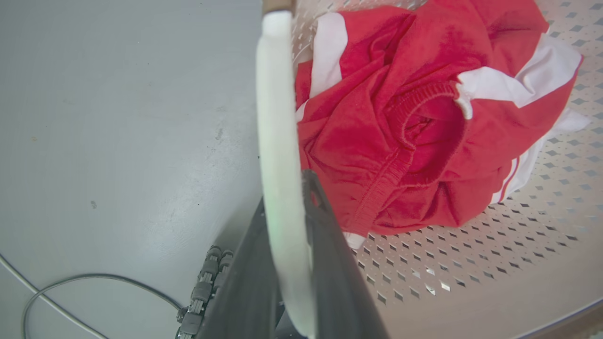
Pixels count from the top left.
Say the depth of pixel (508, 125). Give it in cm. about 21.2 cm
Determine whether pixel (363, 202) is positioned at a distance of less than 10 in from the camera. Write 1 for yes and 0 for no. 1
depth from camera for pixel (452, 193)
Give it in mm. about 236 mm
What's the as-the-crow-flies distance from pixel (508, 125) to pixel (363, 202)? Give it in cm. about 15.5 cm
